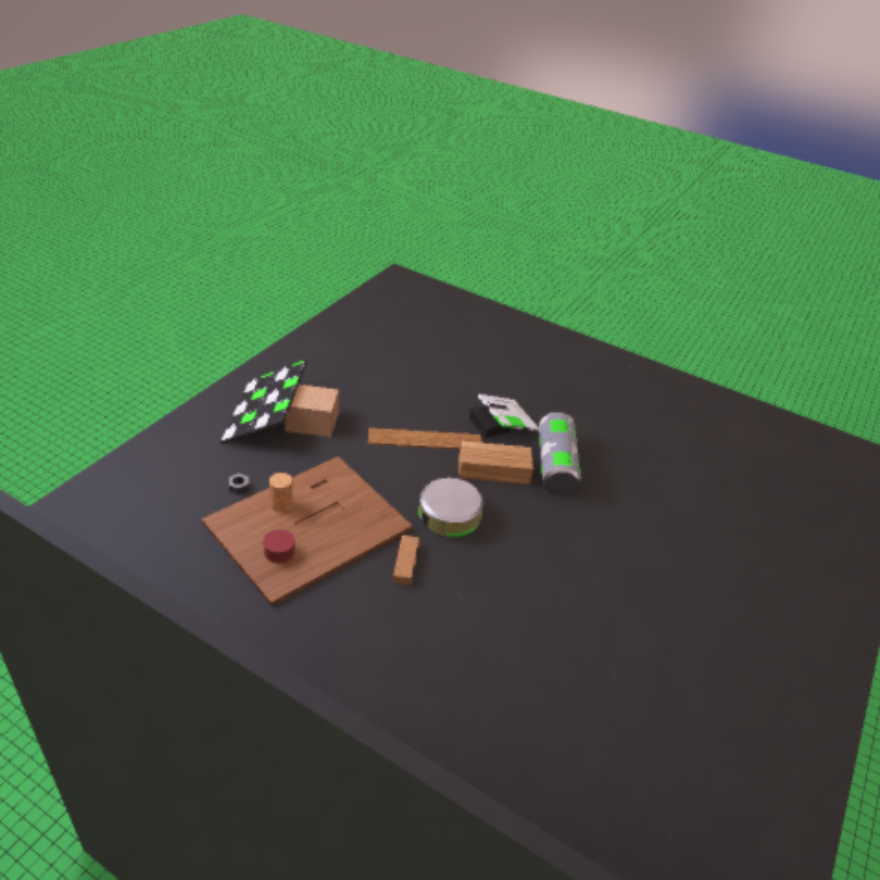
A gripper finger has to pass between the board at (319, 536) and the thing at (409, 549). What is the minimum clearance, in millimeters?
9
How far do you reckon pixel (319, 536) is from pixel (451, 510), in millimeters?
175
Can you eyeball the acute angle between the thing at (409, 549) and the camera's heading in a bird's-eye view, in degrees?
2
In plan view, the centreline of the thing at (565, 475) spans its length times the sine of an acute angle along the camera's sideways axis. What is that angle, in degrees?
2
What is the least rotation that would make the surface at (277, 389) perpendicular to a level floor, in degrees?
59
